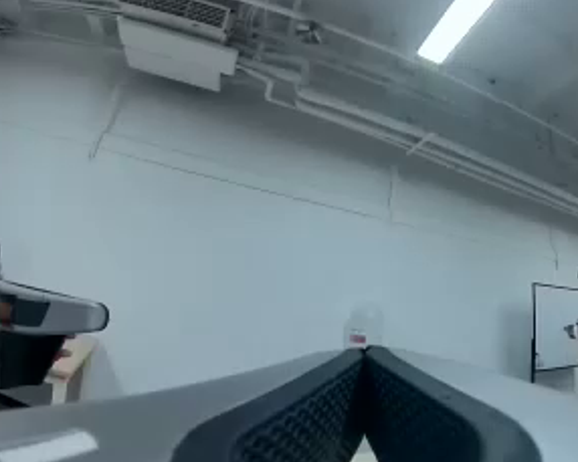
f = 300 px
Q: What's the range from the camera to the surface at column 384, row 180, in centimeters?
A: I'd estimate 278.9 centimeters.
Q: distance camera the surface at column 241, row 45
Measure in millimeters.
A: Looks like 2212 millimeters.
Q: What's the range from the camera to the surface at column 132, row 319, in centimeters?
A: The depth is 218.7 centimeters.
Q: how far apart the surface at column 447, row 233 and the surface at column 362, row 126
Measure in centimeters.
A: ~139.0 centimeters
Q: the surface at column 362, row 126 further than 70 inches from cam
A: yes
